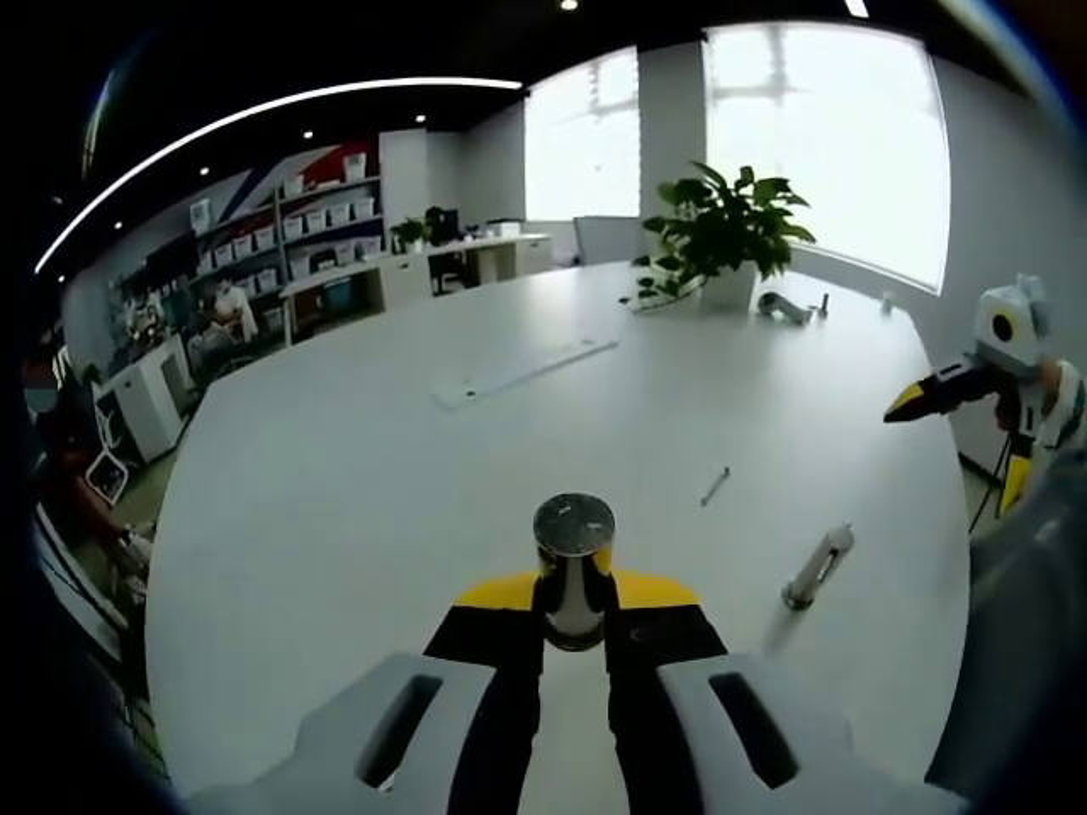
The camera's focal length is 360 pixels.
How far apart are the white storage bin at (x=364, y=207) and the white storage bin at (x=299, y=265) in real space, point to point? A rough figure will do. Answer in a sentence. It comes to 1118 millimeters.
